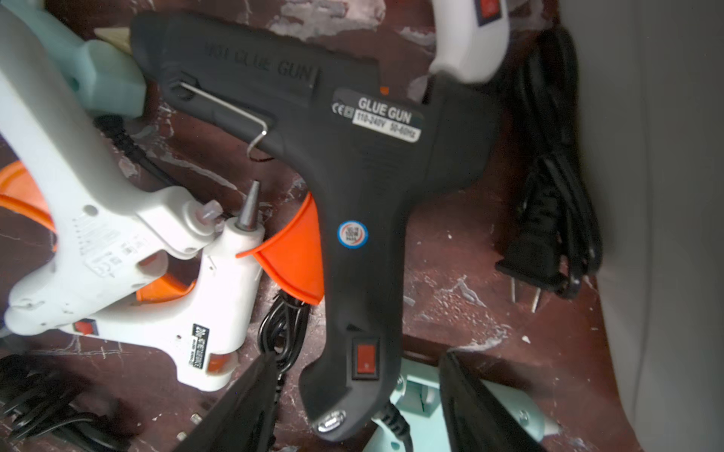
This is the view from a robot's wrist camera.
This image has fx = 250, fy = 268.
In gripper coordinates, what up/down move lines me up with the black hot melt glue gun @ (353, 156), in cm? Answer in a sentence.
In the gripper's frame, the vertical correction needed to align with the black hot melt glue gun @ (353, 156) is 6.6 centimeters up.
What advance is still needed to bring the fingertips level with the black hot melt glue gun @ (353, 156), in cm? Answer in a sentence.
The black hot melt glue gun @ (353, 156) lies ahead of the gripper tips, along the gripper axis, by 3.2 centimeters.
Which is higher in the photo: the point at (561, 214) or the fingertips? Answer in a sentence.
In the photo, the point at (561, 214) appears higher than the fingertips.
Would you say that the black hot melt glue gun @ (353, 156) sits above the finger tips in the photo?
Yes.
